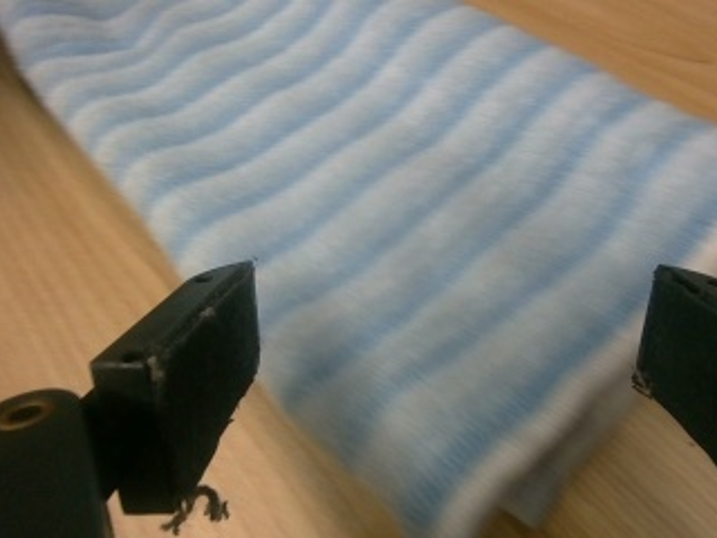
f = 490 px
**Guess how far pixel (601,314) is from the lens.
a. 4.6 in
b. 6.6 in**
a

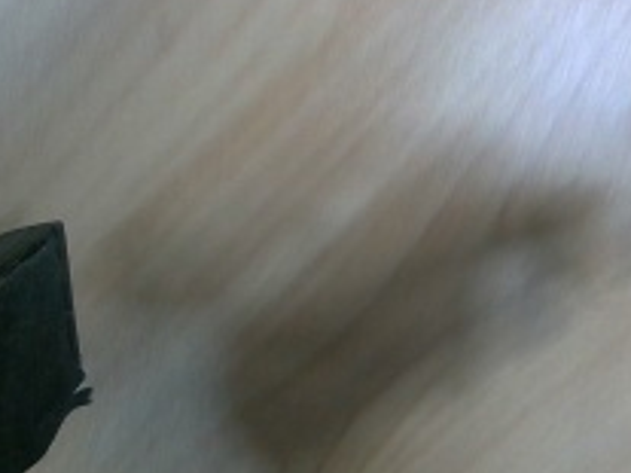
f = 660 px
**Guess how far pixel (236,248) is from the lens.
a. 4.4 in
b. 2.8 in**
a

